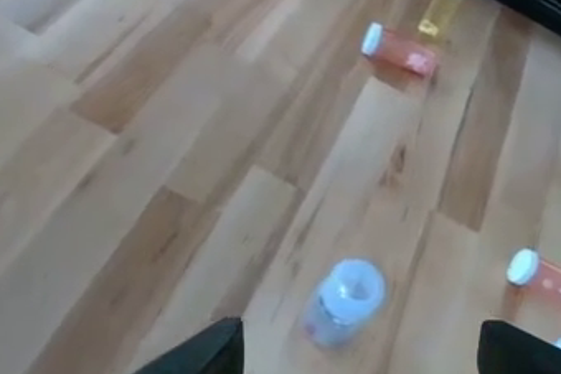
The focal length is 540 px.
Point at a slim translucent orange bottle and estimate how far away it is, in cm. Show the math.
Position in the image: (395, 50)
Opposite edges: (365, 36), (434, 69)
Span in the image = √((434 − 365)² + (69 − 36)²) = 76 px
Real span ≈ 7.0 cm
Distance = focal length × real span / span in the image = 540 × 7.0 / 76 = 49.7 cm
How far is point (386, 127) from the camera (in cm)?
44.0
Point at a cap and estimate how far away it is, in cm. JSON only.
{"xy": [523, 266], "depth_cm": 39.6}
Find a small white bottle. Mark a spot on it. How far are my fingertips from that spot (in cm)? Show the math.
Where the fingertips would meet: at (373, 346), depth ≈ 11.0 cm
Small white bottle: at (347, 299), depth ≈ 29.1 cm
Ahead = object depth − fingertip depth = 29.1 − 11.0 = 18.1 cm
Right of the fingertips ≈ 0.3 cm
Down from the fingertips ≈ 0.6 cm
Straight-line distance = √(ahead² + right² + down²) = √(18.1² + 0.3² + 0.6²) = 18.1 cm
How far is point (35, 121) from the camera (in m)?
0.348
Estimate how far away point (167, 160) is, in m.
0.364
